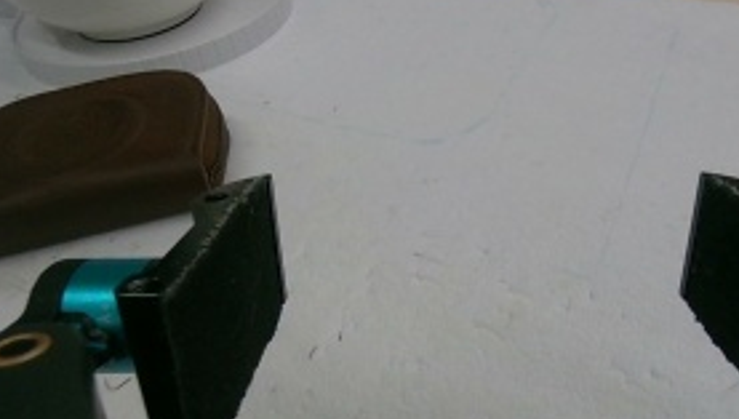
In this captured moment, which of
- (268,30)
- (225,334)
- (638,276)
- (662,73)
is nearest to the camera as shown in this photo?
(225,334)

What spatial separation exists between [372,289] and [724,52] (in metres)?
0.237

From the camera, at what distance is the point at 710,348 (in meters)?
0.169

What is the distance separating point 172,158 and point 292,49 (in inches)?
5.56

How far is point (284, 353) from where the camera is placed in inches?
7.57

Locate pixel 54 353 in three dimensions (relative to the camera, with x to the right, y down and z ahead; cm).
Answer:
(-3.6, 1.7, 7.0)

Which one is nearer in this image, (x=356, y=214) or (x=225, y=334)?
(x=225, y=334)

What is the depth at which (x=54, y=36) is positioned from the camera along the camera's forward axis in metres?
0.371

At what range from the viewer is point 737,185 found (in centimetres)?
9.1

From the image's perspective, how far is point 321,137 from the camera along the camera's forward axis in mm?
282

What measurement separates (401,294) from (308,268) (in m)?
0.038

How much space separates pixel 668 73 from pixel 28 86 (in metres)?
0.353

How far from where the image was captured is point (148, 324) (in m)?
0.073

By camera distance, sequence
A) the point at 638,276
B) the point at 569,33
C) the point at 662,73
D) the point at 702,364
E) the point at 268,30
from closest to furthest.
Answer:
the point at 702,364, the point at 638,276, the point at 662,73, the point at 569,33, the point at 268,30

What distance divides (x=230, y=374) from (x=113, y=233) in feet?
0.587

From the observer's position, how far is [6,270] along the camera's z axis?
0.787ft

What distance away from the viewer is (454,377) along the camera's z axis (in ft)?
0.577

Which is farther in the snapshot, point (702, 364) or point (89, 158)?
point (89, 158)

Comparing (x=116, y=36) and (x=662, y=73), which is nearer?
(x=662, y=73)

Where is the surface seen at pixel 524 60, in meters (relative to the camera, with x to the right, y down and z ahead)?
(0.084, -0.081, 0.312)

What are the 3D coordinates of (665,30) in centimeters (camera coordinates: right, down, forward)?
(16.8, -10.2, 31.7)

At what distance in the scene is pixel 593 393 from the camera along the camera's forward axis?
16.4 cm

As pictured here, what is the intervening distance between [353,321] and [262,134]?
0.126m
